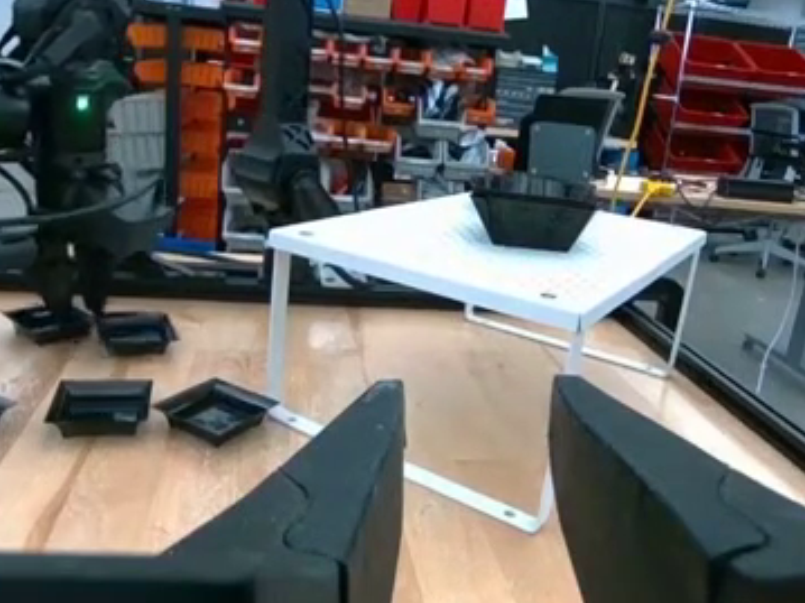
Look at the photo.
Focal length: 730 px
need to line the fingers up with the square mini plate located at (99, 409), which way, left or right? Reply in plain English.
Left, that's it.
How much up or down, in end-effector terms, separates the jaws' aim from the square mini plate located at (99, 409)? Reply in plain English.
A correction of 19.3 centimetres down.
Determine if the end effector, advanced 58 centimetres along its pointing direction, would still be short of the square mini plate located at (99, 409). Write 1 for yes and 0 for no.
0
